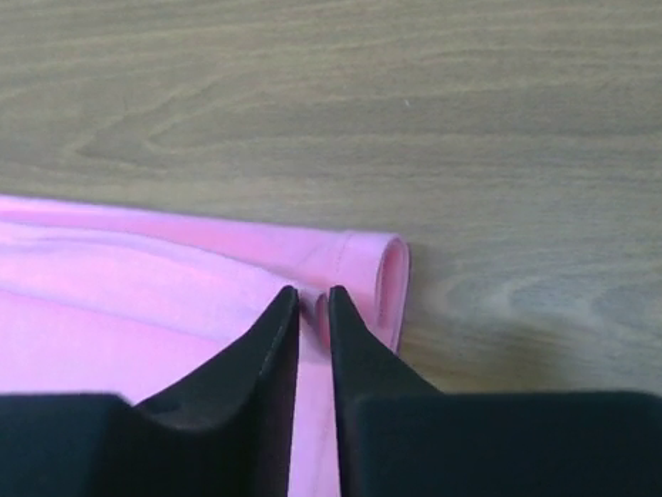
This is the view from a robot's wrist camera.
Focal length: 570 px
Between the point at <194, 2> and the point at <638, 117>, the one that lies farther from the camera is the point at <194, 2>.
The range from the camera to the point at <22, 178> is 27.8 centimetres.
Of the pair the point at <661, 352> and the point at <154, 235>, the one farther out is the point at <154, 235>.
The point at <471, 268> sits 20.2 centimetres from the camera.
The z-distance from the camera to the point at <517, 63> is 21.2 centimetres.
